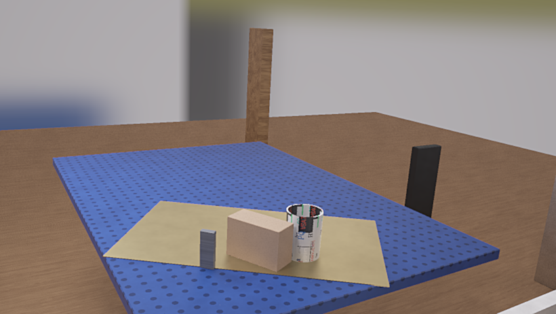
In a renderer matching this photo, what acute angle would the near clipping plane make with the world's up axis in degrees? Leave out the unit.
15

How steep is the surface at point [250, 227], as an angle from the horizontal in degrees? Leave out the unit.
89

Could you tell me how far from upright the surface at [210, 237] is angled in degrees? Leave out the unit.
0

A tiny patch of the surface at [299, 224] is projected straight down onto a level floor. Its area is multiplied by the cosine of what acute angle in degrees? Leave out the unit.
90

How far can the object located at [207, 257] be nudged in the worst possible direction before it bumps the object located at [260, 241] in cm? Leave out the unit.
6

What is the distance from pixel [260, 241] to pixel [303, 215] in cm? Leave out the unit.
14

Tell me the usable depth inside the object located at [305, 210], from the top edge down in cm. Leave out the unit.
10

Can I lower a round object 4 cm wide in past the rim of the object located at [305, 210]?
Yes

